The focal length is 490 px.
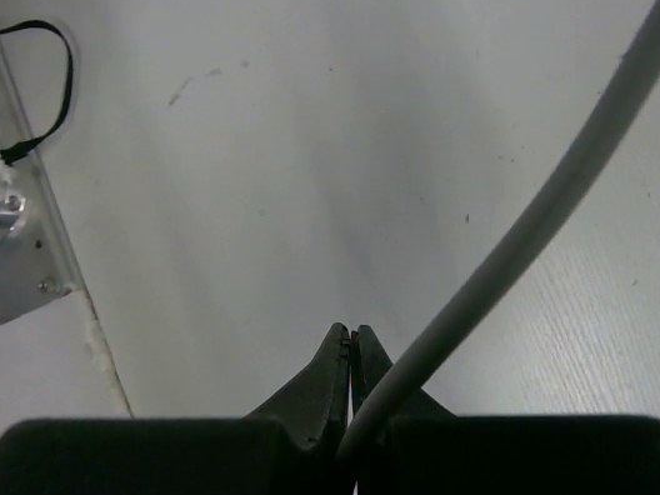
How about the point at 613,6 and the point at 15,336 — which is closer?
the point at 613,6

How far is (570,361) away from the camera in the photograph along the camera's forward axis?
0.253 metres

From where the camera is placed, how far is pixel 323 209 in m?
0.293

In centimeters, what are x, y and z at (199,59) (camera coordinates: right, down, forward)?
(-8.2, -11.9, 31.6)

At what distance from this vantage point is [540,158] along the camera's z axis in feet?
0.834

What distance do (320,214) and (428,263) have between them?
0.229ft

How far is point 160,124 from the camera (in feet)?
1.071

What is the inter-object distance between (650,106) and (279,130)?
0.201 metres

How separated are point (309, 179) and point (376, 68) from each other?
0.074m

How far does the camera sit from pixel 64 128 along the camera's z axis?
0.350 meters

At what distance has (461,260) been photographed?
26.9 cm

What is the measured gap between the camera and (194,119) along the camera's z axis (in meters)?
0.318

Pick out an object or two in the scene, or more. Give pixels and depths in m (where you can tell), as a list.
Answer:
- metal plate [15,266]: 0.353 m
- grey cable [538,216]

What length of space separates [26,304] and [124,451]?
1.232 feet

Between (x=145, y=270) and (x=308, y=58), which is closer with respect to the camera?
(x=308, y=58)

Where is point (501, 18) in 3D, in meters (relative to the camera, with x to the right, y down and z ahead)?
(0.092, -0.122, 0.258)

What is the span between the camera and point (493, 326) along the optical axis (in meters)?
0.265

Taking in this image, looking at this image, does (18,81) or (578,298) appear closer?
(578,298)
